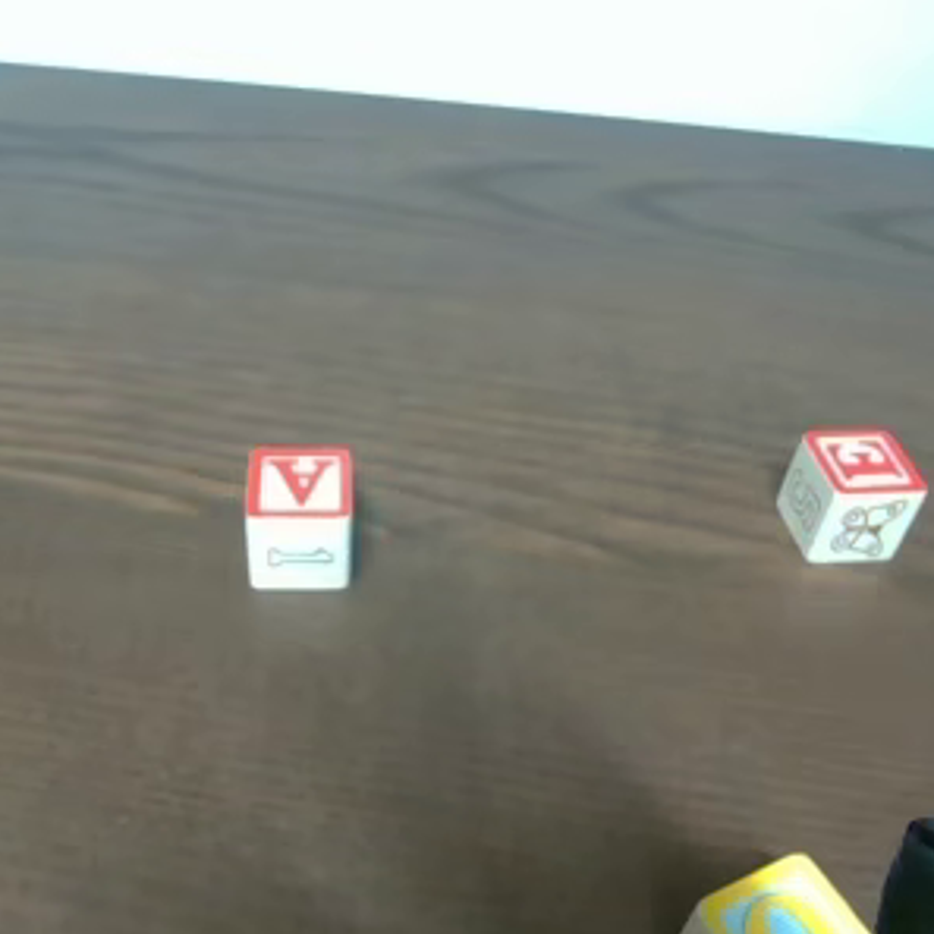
Query: The cube at (297, 504) — how long is it?
Result: about 42 mm
Query: Does the cube at (297, 504) fit in 68 mm of space side to side? Write 1 for yes and 0 for no.
Result: 1
Query: Estimate the camera's range to the cube at (297, 504).
Result: about 290 mm
